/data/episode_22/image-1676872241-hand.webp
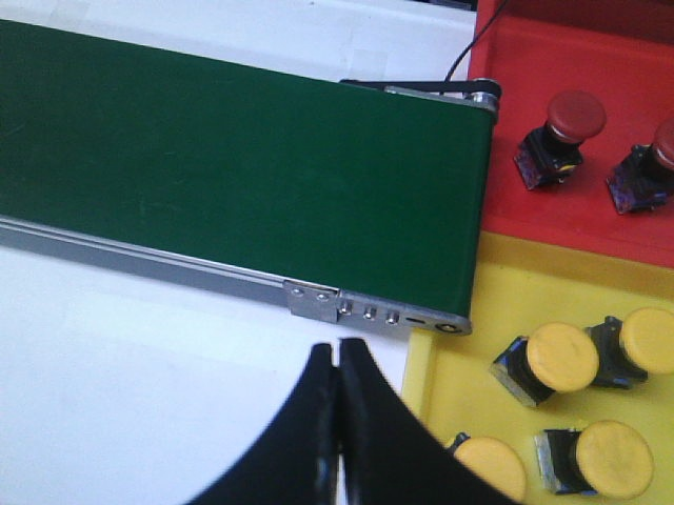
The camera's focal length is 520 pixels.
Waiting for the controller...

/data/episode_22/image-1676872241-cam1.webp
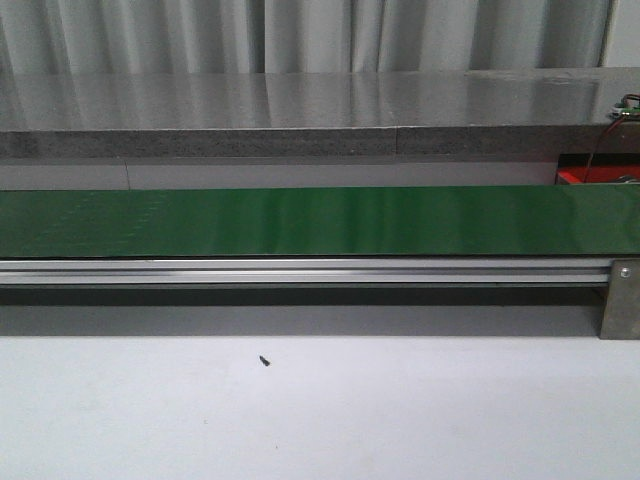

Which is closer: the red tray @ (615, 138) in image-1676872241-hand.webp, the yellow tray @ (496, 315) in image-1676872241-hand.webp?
the yellow tray
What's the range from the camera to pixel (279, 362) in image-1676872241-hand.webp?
0.357 m
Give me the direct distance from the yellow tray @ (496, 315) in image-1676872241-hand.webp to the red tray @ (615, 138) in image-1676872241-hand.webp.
0.187 m
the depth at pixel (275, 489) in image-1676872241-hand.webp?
0.063 m
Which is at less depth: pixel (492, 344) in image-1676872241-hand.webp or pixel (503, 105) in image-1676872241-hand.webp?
pixel (492, 344) in image-1676872241-hand.webp
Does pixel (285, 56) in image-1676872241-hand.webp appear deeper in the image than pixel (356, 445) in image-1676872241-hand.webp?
yes
